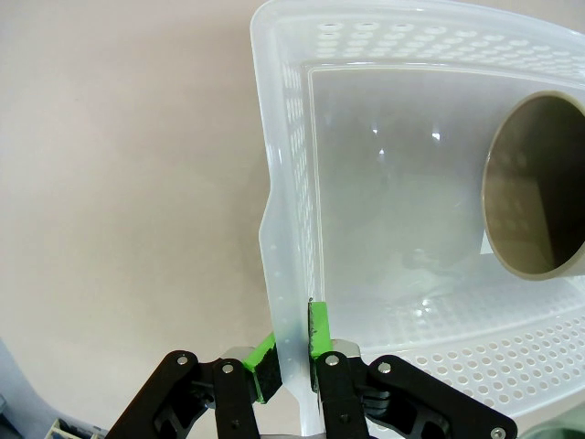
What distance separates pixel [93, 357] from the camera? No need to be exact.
Close to 0.27 meters.
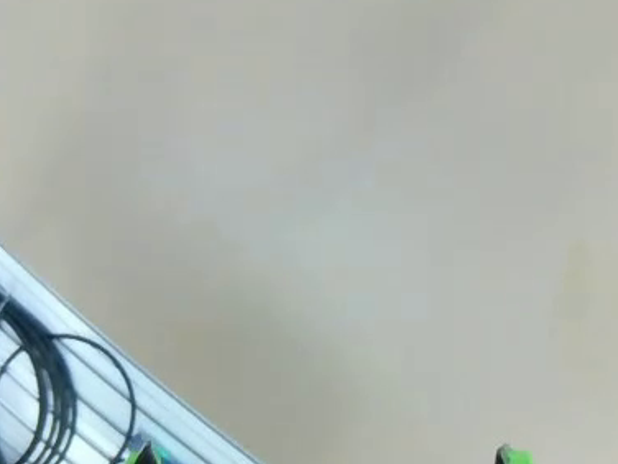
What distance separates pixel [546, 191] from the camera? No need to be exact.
Close to 0.42 meters.
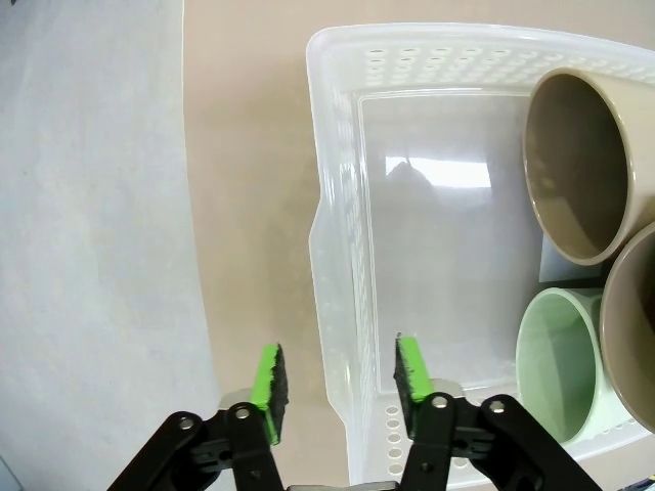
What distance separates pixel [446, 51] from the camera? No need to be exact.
Close to 0.13 meters.
